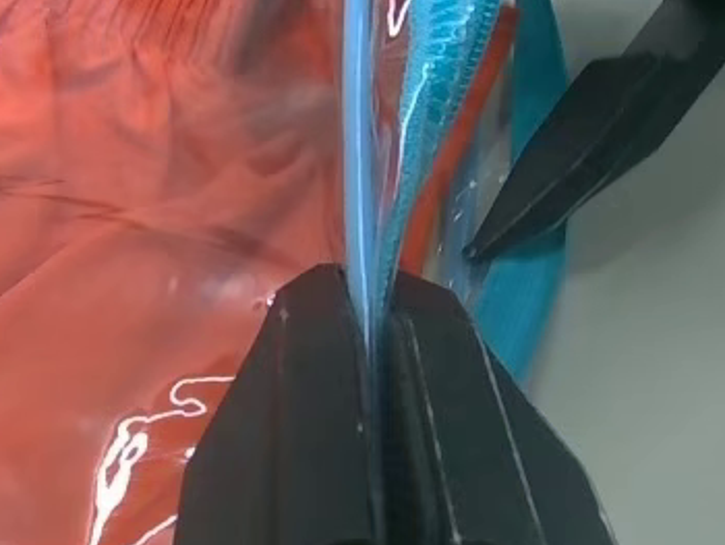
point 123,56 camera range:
0.161 m
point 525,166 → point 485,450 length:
0.112 m
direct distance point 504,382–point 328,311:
0.017 m
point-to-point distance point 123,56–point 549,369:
0.106 m
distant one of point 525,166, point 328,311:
point 525,166
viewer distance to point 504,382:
0.072 m
